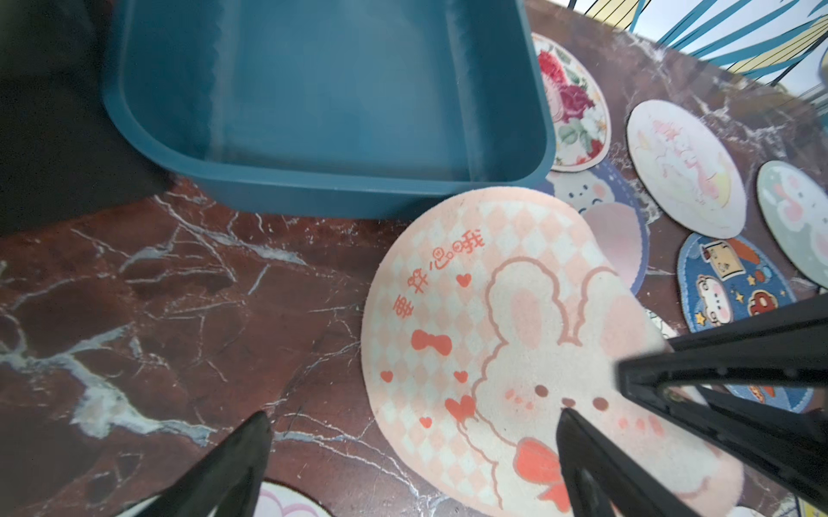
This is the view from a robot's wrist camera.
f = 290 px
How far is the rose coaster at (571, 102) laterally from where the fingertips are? 17.7 cm to the right
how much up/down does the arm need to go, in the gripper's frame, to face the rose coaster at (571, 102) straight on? 8.6 cm up
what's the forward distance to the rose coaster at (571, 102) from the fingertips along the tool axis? About 30.0 cm
